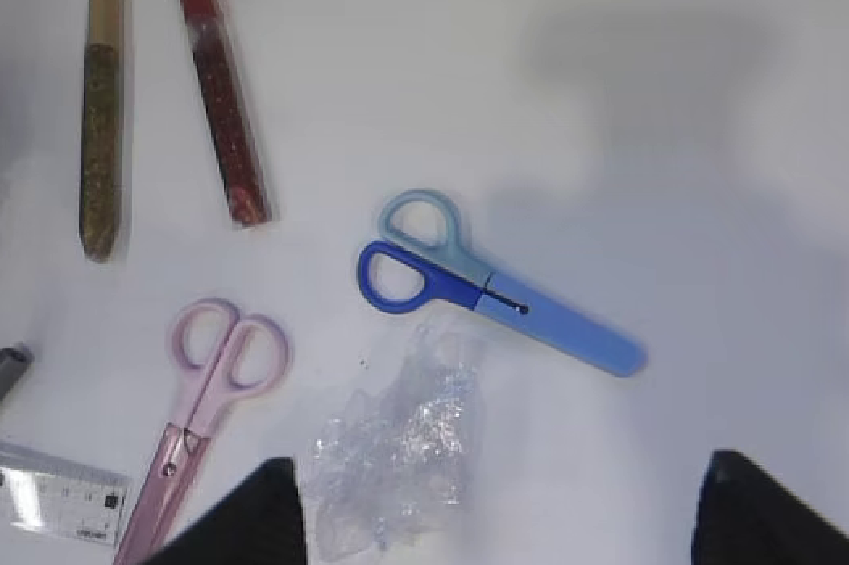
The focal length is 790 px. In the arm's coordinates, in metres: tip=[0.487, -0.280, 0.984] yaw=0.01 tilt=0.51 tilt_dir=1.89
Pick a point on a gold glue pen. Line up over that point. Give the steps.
Gold glue pen: pixel (103, 111)
Spot straight below the gripper: (567, 400)
Offset right in the image ≈ -0.203 m
Offset up in the image ≈ 0.127 m
Image right, in the arm's axes = (cos(yaw), sin(yaw)) = (cos(0.01), sin(0.01)) = (1.000, 0.010)
Image up, in the arm's axes = (-sin(yaw), cos(yaw)) = (-0.010, 1.000)
Move = offset right × image right + offset up × image up = -0.203 × (1.000, 0.010) + 0.127 × (-0.010, 1.000) = (-0.204, 0.125) m
Goal = tip + move = (0.487, -0.280) + (-0.204, 0.125) = (0.283, -0.155) m
Length of the move = √((-0.204)² + 0.125²) = 0.239 m
Lined up before moving (within 0.02 m)? 0.239 ≥ 0.02, so no
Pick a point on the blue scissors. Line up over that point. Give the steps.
Blue scissors: pixel (461, 280)
Spot straight below the gripper: (567, 400)
Offset right in the image ≈ -0.043 m
Offset up in the image ≈ 0.048 m
Image right, in the arm's axes = (cos(yaw), sin(yaw)) = (cos(0.01), sin(0.01)) = (1.000, 0.010)
Image up, in the arm's axes = (-sin(yaw), cos(yaw)) = (-0.010, 1.000)
Move = offset right × image right + offset up × image up = -0.043 × (1.000, 0.010) + 0.048 × (-0.010, 1.000) = (-0.043, 0.048) m
Goal = tip + move = (0.487, -0.280) + (-0.043, 0.048) = (0.444, -0.232) m
Length of the move = √((-0.043)² + 0.048²) = 0.064 m
Lined up before moving (within 0.02 m)? 0.064 ≥ 0.02, so no
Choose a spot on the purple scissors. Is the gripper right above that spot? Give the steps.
Purple scissors: pixel (211, 388)
Spot straight below the gripper: (567, 400)
Offset right in the image ≈ -0.148 m
Offset up in the image ≈ 0.005 m
Image right, in the arm's axes = (cos(yaw), sin(yaw)) = (cos(0.01), sin(0.01)) = (1.000, 0.010)
Image up, in the arm's axes = (-sin(yaw), cos(yaw)) = (-0.010, 1.000)
Move = offset right × image right + offset up × image up = -0.148 × (1.000, 0.010) + 0.005 × (-0.010, 1.000) = (-0.148, 0.004) m
Goal = tip + move = (0.487, -0.280) + (-0.148, 0.004) = (0.339, -0.276) m
Length of the move = √((-0.148)² + 0.004²) = 0.148 m
Lined up (within 0.02 m)? 0.148 ≥ 0.02, so no
